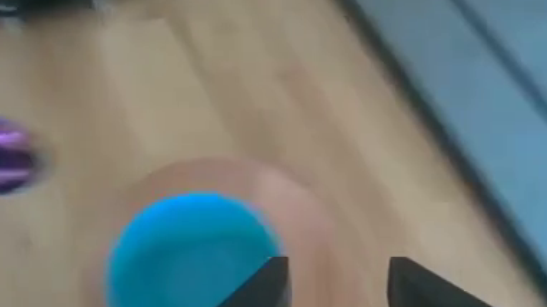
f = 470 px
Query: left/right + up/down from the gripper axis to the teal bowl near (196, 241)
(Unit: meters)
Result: Left 0.12 meters, down 0.14 meters.
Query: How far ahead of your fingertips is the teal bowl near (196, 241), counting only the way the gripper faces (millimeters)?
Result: 325 millimeters.
